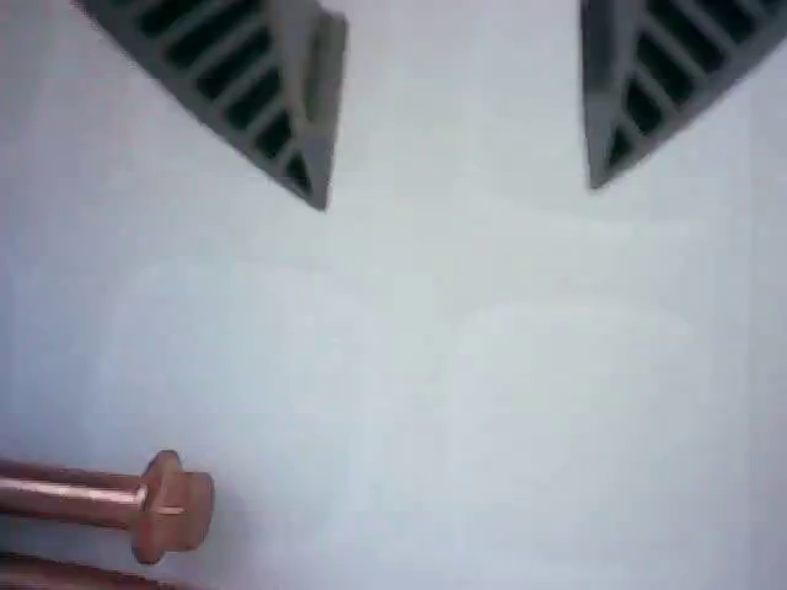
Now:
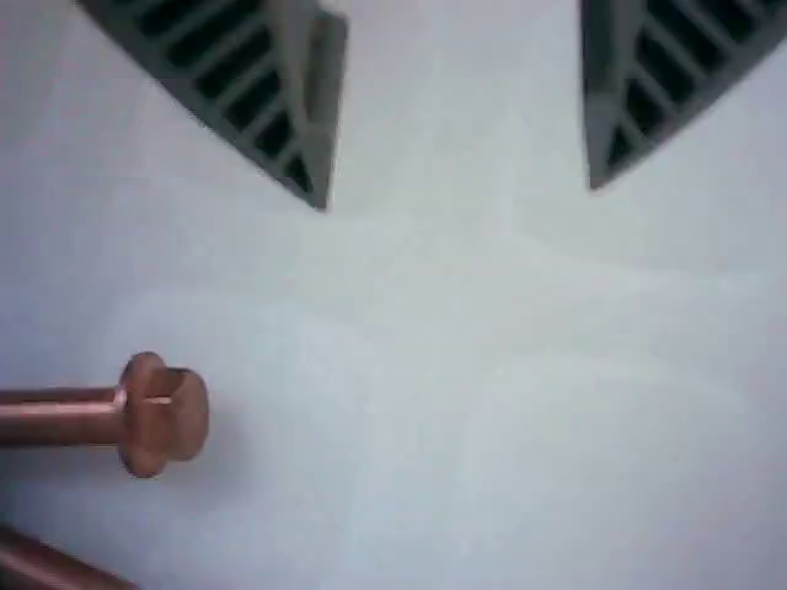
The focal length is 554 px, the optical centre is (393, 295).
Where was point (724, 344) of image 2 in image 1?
[714, 350]
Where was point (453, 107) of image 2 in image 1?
[445, 153]
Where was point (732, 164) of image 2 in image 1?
[701, 185]
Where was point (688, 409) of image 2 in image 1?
[686, 414]
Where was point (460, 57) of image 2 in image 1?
[448, 110]
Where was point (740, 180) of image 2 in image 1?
[711, 199]
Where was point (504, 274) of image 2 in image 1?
[503, 298]
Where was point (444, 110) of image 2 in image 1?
[438, 156]
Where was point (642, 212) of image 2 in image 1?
[623, 233]
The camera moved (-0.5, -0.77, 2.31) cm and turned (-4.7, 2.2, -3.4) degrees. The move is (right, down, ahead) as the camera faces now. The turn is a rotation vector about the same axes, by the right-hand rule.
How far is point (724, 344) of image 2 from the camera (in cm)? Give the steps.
Same point in image 1: (714, 350)
Lens distortion: small
Without the rotation = (714, 350) rotated by (4.7, -2.2, 3.4) degrees = (682, 322)
Parallax in x = 682 - 724 = -42 px
Pixels from centre = 682 - 393 = 289 px
Depth = (focal length * move right - pixels from centre * move ahead) / parallax = (554 * (-0.5) - 289 * 2.31) / (-42) = (-277 - 667.59) / (-42) = -944.59 / (-42) = 22.5 cm
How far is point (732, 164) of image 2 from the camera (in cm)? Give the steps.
Same point in image 1: (701, 185)
Lens distortion: small
Without the rotation = (701, 185) rotated by (4.7, -2.2, 3.4) degrees = (686, 158)
Parallax in x = 686 - 732 = -46 px
Pixels from centre = 686 - 393 = 293 px
Depth = (focal length * move right - pixels from centre * move ahead) / parallax = (554 * (-0.5) - 293 * 2.31) / (-46) = (-277 - 676.83) / (-46) = -953.83 / (-46) = 20.7 cm
